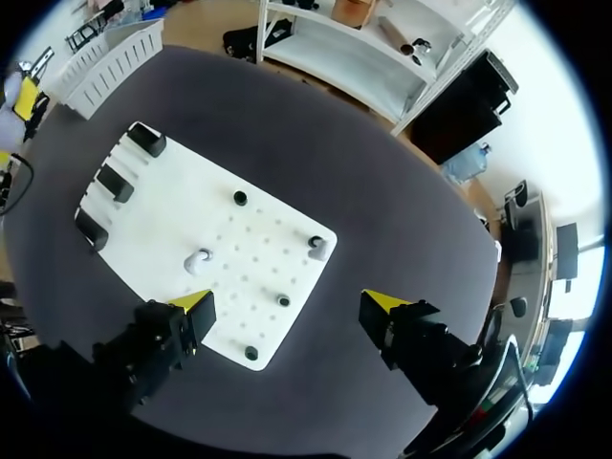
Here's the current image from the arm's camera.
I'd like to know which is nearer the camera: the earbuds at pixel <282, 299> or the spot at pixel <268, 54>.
the earbuds at pixel <282, 299>
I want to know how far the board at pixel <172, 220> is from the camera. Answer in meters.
0.172 m
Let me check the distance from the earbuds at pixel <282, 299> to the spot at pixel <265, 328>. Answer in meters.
0.034 m
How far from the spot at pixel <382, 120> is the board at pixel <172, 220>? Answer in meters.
1.478 m
